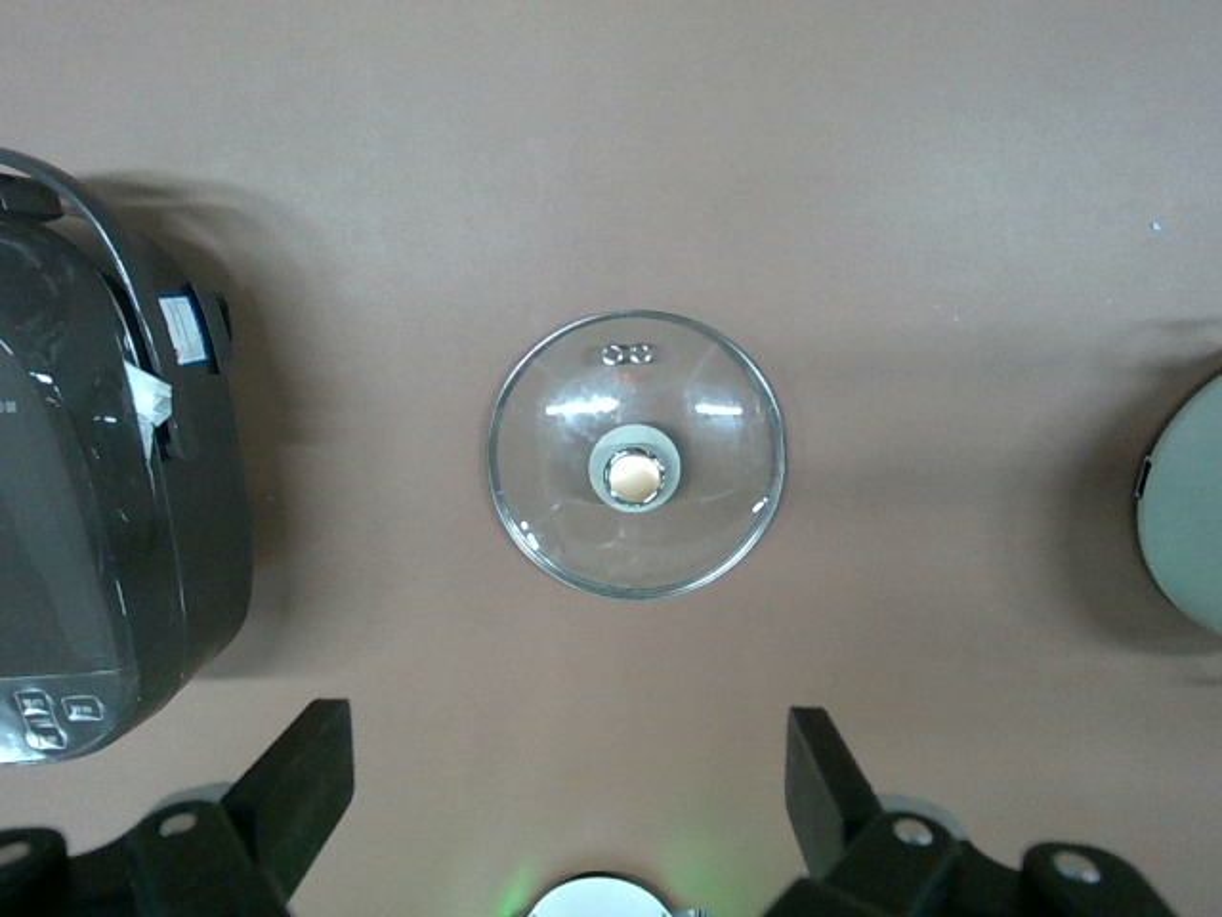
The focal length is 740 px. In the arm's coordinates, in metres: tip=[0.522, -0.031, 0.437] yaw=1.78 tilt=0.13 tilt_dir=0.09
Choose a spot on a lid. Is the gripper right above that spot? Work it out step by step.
Lid: at (638, 434)
Going straight down, the gripper lands at: (611, 433)
Gap right in the image ≈ 0.021 m
Gap up in the image ≈ -0.001 m
Image right, in the arm's axes = (cos(yaw), sin(yaw)) = (cos(1.78), sin(1.78)) = (-0.208, 0.978)
Image up, in the arm's axes = (-sin(yaw), cos(yaw)) = (-0.978, -0.208)
Move = gap right × image right + gap up × image up = 0.021 × (-0.208, 0.978) + (-0.001) × (-0.978, -0.208) = (-0.003, 0.021) m
Target = tip + move = (0.522, -0.031) + (-0.003, 0.021) = (0.519, -0.010) m
Length of the move = √((-0.003)² + 0.021²) = 0.021 m
Lined up (within 0.02 m)? 0.021 ≥ 0.02, so no
